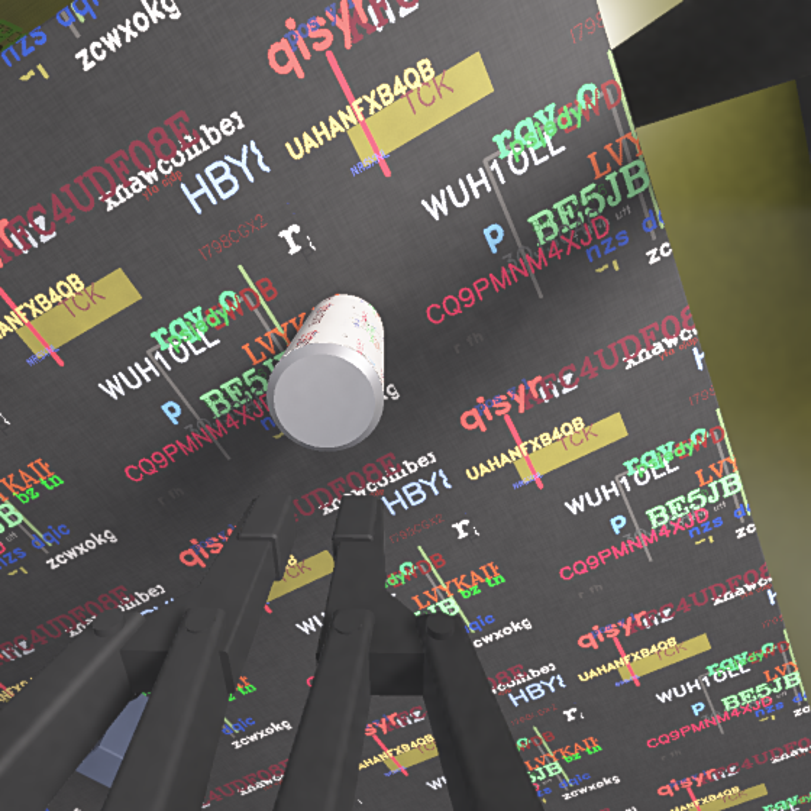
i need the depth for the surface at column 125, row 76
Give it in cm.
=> About 28.5 cm
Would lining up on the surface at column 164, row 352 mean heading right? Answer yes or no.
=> No
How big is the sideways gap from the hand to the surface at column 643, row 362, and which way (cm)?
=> Right by 19.4 cm
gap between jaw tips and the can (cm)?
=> About 10.5 cm
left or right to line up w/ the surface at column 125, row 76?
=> Left
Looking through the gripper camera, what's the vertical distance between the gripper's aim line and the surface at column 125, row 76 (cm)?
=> Up by 13.3 cm
